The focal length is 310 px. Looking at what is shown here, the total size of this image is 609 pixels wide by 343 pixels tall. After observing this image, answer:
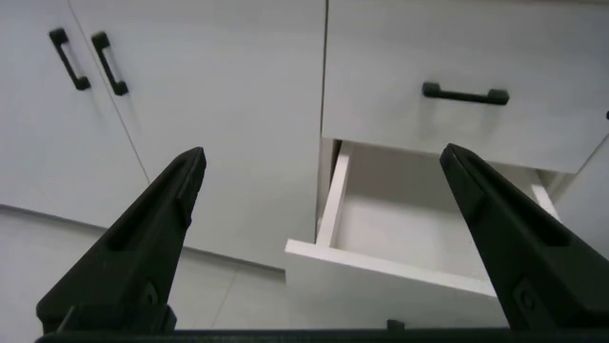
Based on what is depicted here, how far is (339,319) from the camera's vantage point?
1.540 ft

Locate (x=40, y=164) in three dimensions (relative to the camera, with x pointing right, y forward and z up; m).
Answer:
(-0.627, 0.747, 0.030)

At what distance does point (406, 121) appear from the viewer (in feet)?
1.489

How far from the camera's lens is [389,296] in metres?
0.392

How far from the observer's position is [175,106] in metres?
0.533

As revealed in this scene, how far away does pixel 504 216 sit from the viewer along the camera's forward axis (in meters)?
0.092

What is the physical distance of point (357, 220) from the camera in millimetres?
602

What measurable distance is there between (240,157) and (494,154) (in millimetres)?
414

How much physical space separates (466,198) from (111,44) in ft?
1.838

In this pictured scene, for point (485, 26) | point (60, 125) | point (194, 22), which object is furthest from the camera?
point (60, 125)

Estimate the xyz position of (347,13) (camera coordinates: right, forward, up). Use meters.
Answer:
(0.056, 0.379, 0.199)

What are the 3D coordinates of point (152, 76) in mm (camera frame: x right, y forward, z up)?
(-243, 506, 163)

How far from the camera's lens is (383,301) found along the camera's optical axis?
0.405 meters

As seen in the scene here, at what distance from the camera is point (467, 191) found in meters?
0.112

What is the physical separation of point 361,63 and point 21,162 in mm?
846

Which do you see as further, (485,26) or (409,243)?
(409,243)

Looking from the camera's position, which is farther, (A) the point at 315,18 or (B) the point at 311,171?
(B) the point at 311,171

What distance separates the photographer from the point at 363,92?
44.1cm

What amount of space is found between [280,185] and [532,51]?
42.2cm

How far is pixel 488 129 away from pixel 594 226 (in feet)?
0.868

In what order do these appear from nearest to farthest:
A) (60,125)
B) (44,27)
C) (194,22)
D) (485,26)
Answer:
(485,26) < (194,22) < (44,27) < (60,125)

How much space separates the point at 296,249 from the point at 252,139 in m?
0.245

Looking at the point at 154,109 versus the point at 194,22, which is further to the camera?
the point at 154,109
